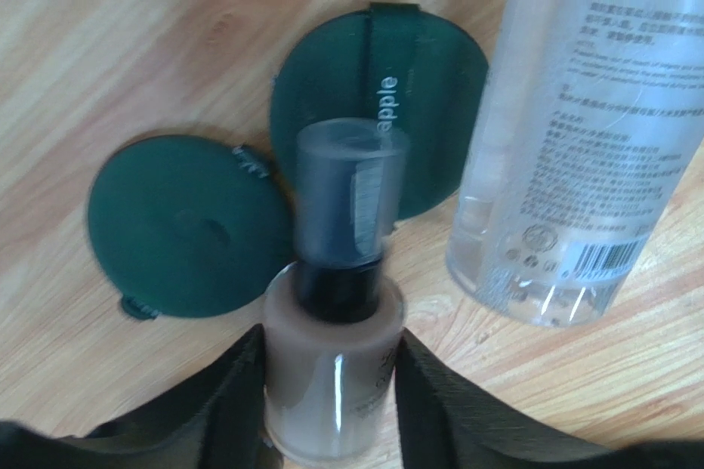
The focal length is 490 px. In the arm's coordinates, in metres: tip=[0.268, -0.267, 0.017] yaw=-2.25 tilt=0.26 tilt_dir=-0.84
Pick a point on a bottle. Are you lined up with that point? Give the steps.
Bottle: pixel (616, 70)
Going straight down, the gripper lands at: (329, 339)
Offset right in the image ≈ 0.043 m
Offset up in the image ≈ 0.085 m
Image right, in the arm's axes = (cos(yaw), sin(yaw)) = (cos(-2.25), sin(-2.25)) = (-0.628, -0.778)
Image up, in the arm's axes = (-sin(yaw), cos(yaw)) = (0.778, -0.628)
Move = offset right × image right + offset up × image up = 0.043 × (-0.628, -0.778) + 0.085 × (0.778, -0.628) = (0.039, -0.087) m
Goal = tip + move = (0.268, -0.267) + (0.039, -0.087) = (0.307, -0.354) m
Length of the move = √(0.039² + (-0.087)²) = 0.095 m
Lined up (within 0.02 m)? 0.095 ≥ 0.02, so no
